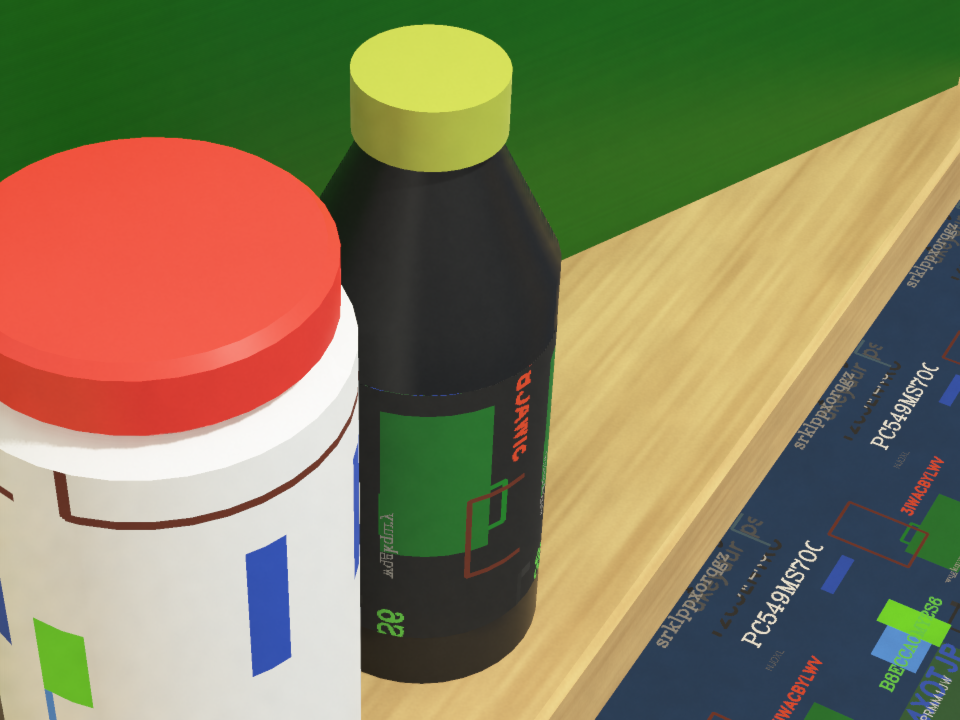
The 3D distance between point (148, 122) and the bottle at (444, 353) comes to 0.103 m.
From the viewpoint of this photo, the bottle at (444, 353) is 0.385 m away.
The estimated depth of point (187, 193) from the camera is 0.338 m.
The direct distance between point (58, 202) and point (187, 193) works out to 0.021 m.
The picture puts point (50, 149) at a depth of 0.433 m.
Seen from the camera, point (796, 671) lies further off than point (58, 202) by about 1.008 m.
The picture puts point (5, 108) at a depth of 0.420 m.
